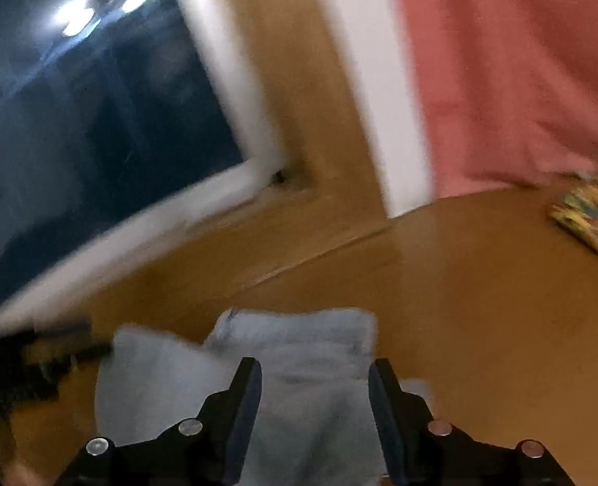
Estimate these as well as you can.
Point x=171, y=183 has a depth from the camera of 0.47 m.
The range from the camera to point x=113, y=284 is 0.39 m.
Seen from the camera, point x=339, y=64 lies at a depth of 0.36 m.
The 3D distance between point x=380, y=79 and point x=339, y=64 comes to 0.09 m.
